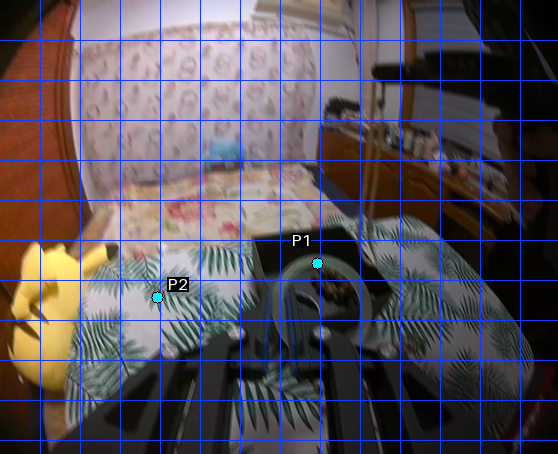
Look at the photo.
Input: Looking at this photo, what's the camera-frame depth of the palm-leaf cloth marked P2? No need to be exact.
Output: Roughly 10 inches from the viewpoint.
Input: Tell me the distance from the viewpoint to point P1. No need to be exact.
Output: Estimated at 6 inches.
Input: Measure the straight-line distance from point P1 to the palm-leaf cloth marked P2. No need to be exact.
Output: I'd say 9 inches.
